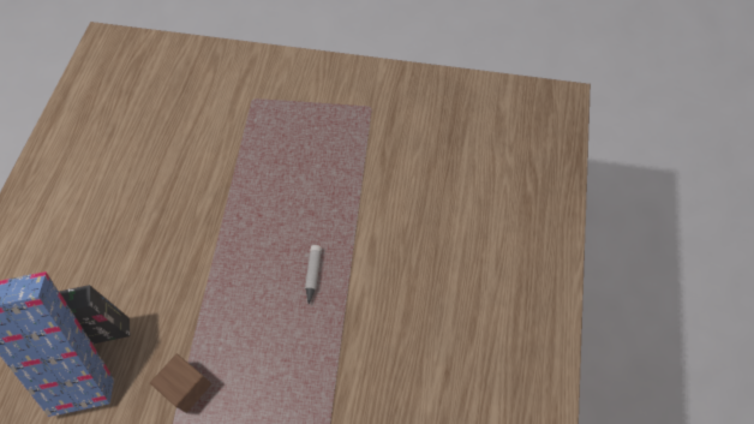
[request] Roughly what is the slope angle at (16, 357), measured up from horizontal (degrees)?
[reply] 67°
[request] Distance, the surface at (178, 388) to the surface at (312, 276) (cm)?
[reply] 24.9 centimetres
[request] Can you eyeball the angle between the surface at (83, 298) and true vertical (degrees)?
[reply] 87°
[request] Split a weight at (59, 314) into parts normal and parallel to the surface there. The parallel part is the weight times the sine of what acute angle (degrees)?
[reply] 90°
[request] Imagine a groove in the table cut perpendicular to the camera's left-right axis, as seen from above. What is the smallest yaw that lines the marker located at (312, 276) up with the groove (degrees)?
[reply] 7°
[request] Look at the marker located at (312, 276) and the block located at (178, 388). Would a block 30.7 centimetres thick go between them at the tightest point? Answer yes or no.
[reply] no
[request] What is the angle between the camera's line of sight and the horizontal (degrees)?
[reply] 63°
